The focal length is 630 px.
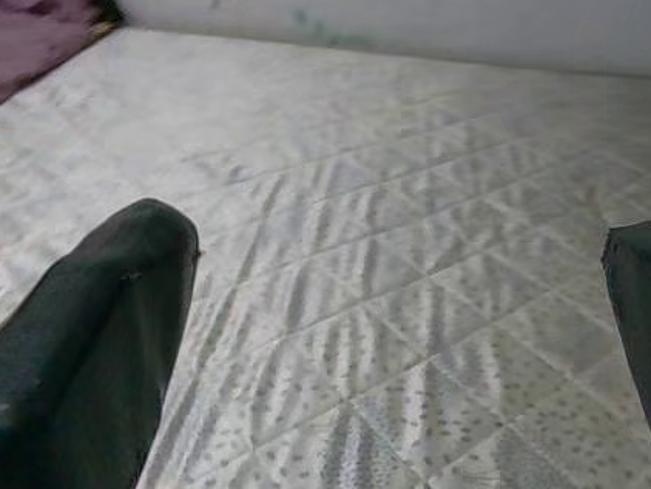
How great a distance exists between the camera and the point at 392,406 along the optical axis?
571 mm

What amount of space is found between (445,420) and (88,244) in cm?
52.2

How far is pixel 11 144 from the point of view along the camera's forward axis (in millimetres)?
938

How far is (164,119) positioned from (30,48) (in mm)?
354

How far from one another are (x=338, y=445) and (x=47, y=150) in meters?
0.642

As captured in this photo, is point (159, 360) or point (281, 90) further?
point (281, 90)

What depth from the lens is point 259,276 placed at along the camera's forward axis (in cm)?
70.7

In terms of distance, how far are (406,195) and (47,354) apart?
2.656 ft

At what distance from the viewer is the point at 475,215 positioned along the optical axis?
0.826 meters

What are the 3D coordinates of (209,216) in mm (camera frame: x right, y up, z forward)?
(-145, 35, 798)

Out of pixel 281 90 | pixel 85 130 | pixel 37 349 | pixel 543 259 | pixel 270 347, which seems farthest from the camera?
pixel 281 90

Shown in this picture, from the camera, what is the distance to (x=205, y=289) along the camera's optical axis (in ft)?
2.257

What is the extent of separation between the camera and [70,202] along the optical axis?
817 millimetres

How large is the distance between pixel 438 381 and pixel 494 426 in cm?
6.5

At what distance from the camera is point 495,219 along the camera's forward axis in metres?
0.818

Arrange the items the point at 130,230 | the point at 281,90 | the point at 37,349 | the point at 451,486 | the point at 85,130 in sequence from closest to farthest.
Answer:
the point at 37,349 → the point at 130,230 → the point at 451,486 → the point at 85,130 → the point at 281,90

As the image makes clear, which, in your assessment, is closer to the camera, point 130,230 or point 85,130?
point 130,230

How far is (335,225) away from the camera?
0.789m

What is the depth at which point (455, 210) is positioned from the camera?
2.726 ft

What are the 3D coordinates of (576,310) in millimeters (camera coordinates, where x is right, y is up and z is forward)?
(276, -73, 684)

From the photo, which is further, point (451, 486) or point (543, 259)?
point (543, 259)

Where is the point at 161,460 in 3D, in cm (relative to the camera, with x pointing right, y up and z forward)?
(-13.1, -17.3, 52.2)

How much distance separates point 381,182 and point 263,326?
322 millimetres
